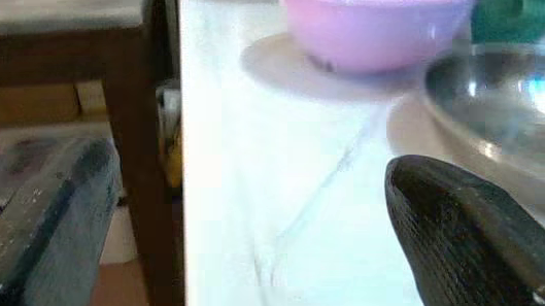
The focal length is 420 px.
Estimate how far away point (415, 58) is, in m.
0.275
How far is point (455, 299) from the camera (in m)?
0.073
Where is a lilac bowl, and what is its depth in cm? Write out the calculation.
Pixel: (364, 14)
Endpoints: (288, 18), (470, 10)
Size in the image = √((470 - 288)² + (18 - 10)²) = 182 px
Real size ≈ 11.6 cm
Distance = focal length × real size / size in the image = 420 × 11.6 / 182 = 26.8 cm
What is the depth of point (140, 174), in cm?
62.6
